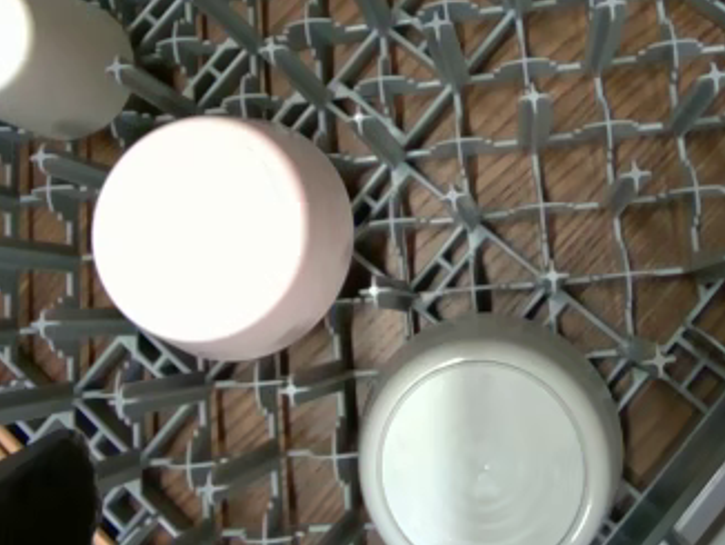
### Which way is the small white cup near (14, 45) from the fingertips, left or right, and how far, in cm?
18.1 centimetres left

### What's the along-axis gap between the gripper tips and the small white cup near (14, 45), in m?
0.233 metres

